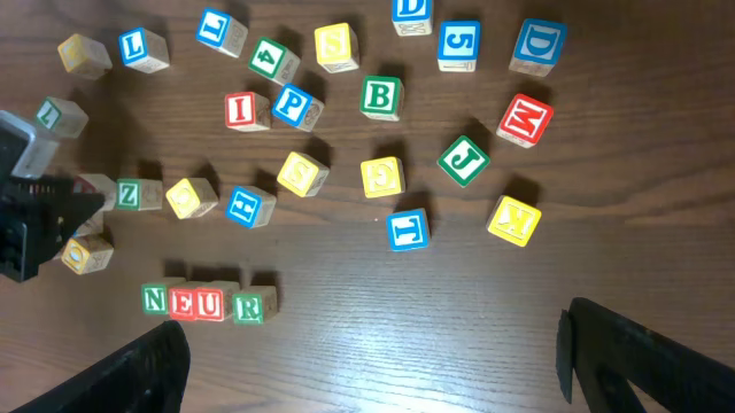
If the box drawn around the yellow-faced cube near <384, 182> is expanded until it covers the block near <530, 114> too, which vertical edge of the box stays where it was, the right or left one? -> left
If every pixel's x is replaced by image width minus x, does the yellow-faced cube near <384, 182> then sit to the left or right of the block near <530, 114>? -> right
If your eyes travel up the frame, which of the yellow-faced cube near <384, 182> or the wooden cube near <85, 57> is the final one they meet? -> the wooden cube
